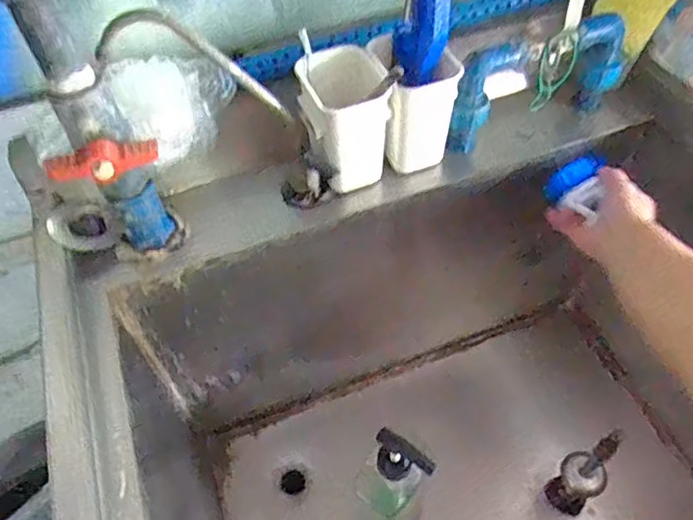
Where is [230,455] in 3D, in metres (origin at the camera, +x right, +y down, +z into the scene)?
(-0.169, 0.285, 0.850)

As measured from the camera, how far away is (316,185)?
590 millimetres

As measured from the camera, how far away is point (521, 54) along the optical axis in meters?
0.56

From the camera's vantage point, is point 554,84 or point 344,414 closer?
point 554,84

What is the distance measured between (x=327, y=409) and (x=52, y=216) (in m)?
0.48

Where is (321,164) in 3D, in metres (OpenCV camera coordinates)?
(-0.025, -0.095, 0.581)

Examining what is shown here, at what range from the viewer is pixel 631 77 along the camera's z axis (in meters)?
0.68

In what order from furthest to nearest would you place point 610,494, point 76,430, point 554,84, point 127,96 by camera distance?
point 610,494, point 554,84, point 127,96, point 76,430

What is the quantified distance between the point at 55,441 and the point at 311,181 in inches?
12.47

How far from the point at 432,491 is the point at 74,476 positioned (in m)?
0.53

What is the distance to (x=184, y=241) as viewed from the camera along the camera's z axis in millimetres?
583

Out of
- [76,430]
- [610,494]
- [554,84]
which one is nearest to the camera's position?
[76,430]

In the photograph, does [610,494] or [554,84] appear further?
[610,494]

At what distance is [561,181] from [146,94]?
0.43 meters

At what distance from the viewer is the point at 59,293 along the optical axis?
508 millimetres

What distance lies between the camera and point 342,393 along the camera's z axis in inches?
35.42

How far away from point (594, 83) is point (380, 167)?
0.26 meters

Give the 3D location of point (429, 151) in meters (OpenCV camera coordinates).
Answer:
(0.087, -0.113, 0.611)

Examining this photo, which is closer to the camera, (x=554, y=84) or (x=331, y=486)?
(x=554, y=84)

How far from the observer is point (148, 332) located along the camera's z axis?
64.2cm

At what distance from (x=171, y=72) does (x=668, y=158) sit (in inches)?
21.21

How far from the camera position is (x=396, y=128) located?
1.875 ft

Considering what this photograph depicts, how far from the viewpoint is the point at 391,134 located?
0.58m
